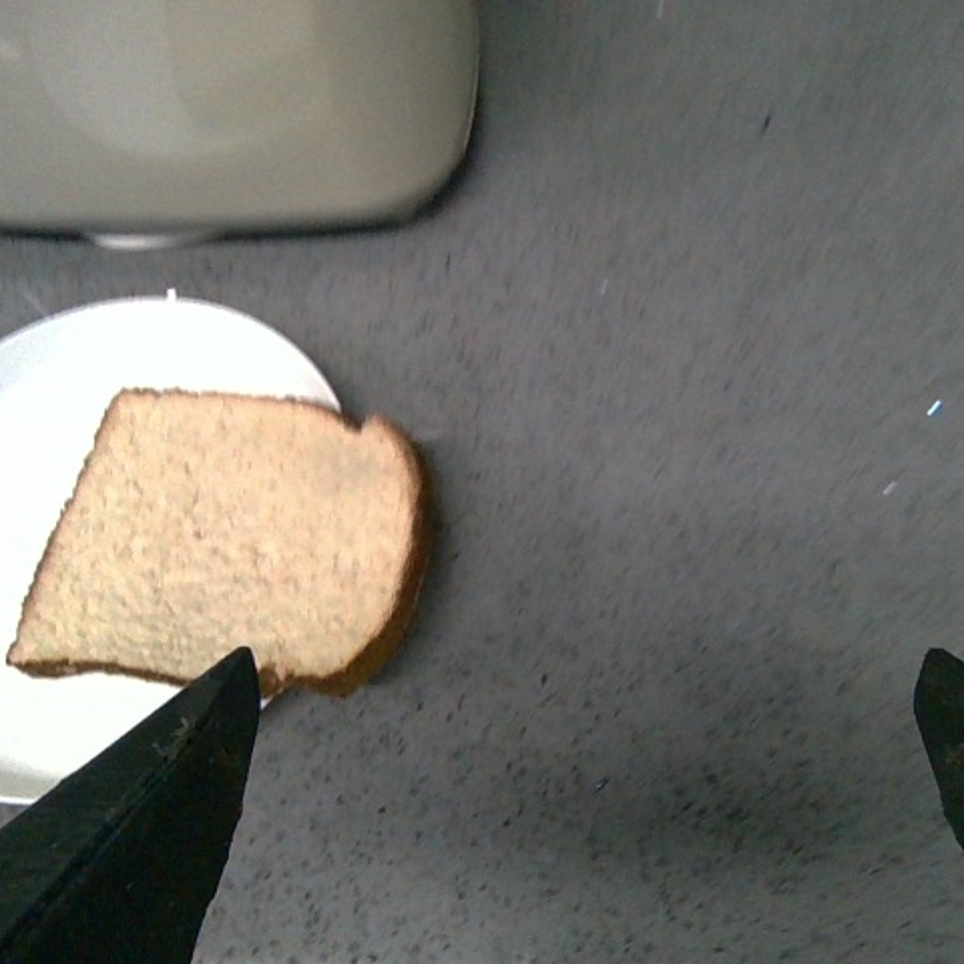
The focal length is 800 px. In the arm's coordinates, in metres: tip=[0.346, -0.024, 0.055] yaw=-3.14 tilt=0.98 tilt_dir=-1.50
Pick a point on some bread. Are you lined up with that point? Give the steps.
Bread: pixel (231, 521)
Where the gripper would land if lowered vertically: (581, 798)
Gap right in the picture ≈ -0.114 m
Gap up in the picture ≈ 0.083 m
Picture right, in the arm's axes = (cos(yaw), sin(yaw)) = (cos(-3.14), sin(-3.14)) = (-1.000, -0.002)
Picture up, in the arm's axes = (-sin(yaw), cos(yaw)) = (0.002, -1.000)
Move = gap right × picture right + gap up × picture up = -0.114 × (-1.000, -0.002) + 0.083 × (0.002, -1.000) = (0.114, -0.083) m
New position = tip + move = (0.346, -0.024) + (0.114, -0.083) = (0.460, -0.107) m
Length of the move = √(0.114² + (-0.083)²) = 0.141 m
Lined up (within 0.02 m)? 0.141 ≥ 0.02, so no
